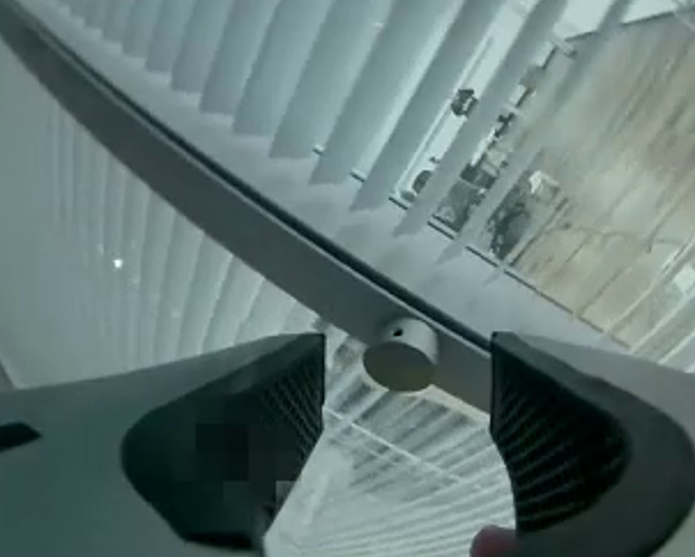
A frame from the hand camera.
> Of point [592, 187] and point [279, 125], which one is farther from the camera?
point [279, 125]
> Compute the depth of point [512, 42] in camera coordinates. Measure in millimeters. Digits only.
85
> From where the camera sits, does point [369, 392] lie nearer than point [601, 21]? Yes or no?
No
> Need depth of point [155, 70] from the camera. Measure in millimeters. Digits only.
150
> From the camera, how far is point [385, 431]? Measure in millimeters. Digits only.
243
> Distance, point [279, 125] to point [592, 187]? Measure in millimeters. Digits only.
128
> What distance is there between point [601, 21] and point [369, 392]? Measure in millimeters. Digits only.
221
